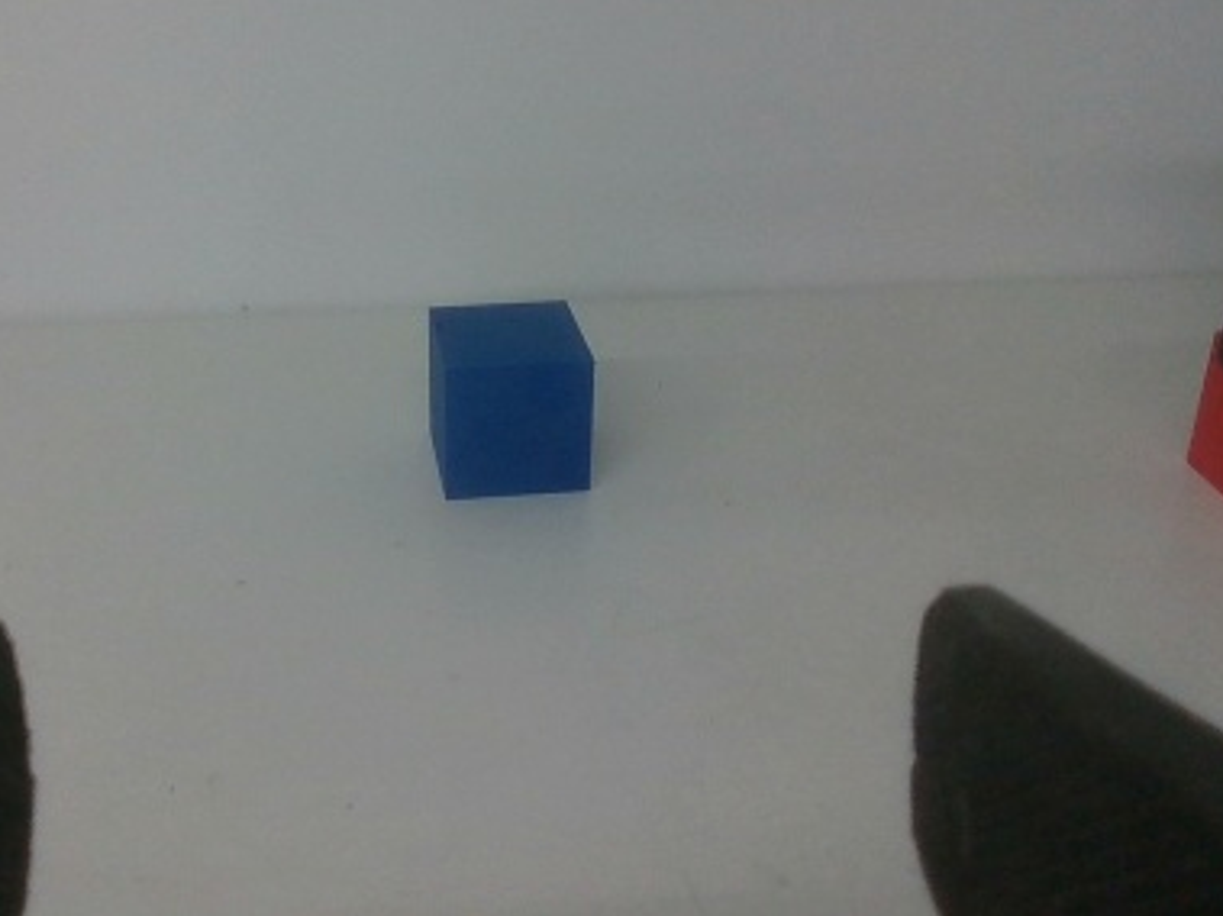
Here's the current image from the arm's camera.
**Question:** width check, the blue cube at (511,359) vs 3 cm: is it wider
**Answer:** yes

